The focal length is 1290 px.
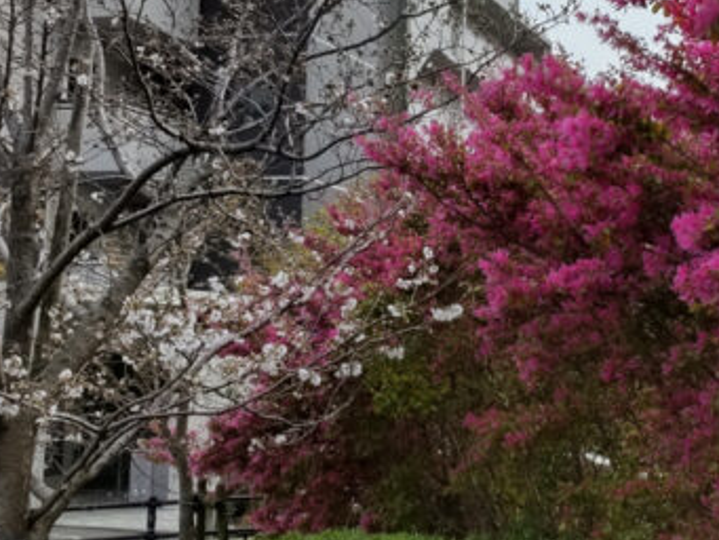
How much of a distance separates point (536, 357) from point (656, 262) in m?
0.82

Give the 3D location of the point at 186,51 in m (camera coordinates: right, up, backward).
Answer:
(-0.95, 1.21, -7.21)

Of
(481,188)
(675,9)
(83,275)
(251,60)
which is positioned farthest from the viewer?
(83,275)

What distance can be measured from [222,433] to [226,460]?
294 millimetres

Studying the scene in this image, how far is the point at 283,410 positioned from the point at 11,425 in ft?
9.26

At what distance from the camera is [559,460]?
6.82 m

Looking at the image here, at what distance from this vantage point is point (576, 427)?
20.5 ft

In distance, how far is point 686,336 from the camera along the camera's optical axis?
4.95 m

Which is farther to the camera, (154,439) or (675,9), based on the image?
(154,439)

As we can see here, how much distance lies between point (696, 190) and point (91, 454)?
8.57ft

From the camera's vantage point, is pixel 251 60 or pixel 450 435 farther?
pixel 450 435

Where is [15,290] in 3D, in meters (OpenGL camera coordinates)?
(-1.45, -0.07, -5.73)

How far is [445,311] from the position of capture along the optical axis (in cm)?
632

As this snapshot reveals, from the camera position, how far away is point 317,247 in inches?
345

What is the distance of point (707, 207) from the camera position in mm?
4024

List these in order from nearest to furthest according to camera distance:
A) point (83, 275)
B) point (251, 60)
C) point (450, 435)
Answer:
point (251, 60)
point (450, 435)
point (83, 275)

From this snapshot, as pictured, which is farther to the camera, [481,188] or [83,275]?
[83,275]

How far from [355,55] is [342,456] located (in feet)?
9.40

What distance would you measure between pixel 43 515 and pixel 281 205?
1123 centimetres

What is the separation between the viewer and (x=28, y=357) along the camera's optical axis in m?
5.72

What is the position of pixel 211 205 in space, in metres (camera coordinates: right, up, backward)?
(-0.81, 0.37, -7.33)

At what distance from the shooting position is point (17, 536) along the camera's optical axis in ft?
18.8

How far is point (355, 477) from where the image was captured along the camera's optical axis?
8611mm
